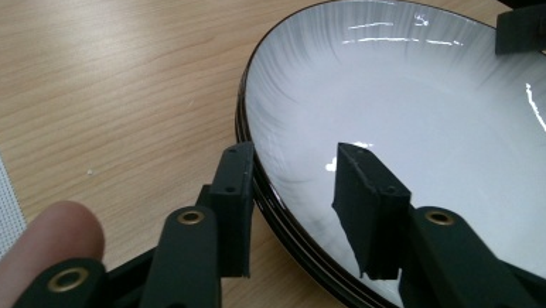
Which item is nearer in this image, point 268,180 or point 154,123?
point 268,180

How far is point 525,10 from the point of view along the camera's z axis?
0.541 ft

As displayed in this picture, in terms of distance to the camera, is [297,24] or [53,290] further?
[297,24]

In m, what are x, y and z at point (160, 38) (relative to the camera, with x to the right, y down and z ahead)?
(-0.077, -0.079, 0.208)

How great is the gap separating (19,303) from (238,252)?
0.041m

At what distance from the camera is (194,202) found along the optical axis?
0.145 m

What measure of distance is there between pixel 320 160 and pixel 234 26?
0.137 metres

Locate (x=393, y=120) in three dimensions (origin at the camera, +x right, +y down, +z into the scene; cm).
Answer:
(7.0, -1.9, 17.9)

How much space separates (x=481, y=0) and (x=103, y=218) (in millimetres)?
428

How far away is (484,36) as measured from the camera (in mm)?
184

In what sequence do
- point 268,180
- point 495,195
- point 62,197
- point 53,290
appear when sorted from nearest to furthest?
point 53,290
point 268,180
point 62,197
point 495,195

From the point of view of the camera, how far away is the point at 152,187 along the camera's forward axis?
0.476ft

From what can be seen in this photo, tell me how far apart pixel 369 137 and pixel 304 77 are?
5.0 cm

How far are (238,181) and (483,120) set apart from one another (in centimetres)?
17.2

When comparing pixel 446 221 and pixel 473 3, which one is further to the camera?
pixel 473 3

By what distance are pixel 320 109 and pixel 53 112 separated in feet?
0.470

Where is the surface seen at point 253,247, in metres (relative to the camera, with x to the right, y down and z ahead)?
(-0.009, 0.042, 0.137)

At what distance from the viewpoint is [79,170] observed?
0.470ft

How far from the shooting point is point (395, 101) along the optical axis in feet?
0.606

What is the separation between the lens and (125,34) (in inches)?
8.05

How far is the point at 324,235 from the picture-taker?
0.406 feet

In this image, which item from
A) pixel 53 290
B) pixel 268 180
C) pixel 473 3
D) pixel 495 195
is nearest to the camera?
pixel 53 290

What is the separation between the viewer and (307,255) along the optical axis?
9.9 cm
